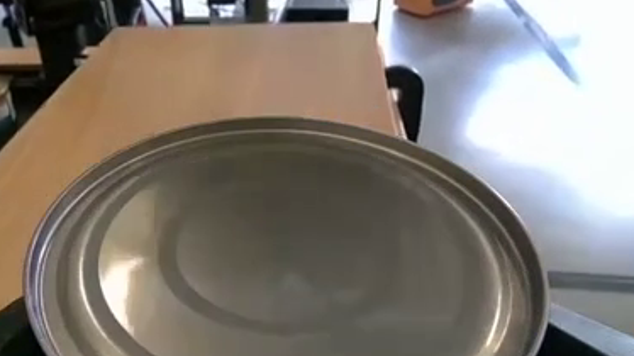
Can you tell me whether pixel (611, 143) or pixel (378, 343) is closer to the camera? It's pixel (378, 343).
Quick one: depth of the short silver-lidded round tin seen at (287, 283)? 9cm.
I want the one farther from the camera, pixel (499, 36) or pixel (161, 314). It's pixel (499, 36).
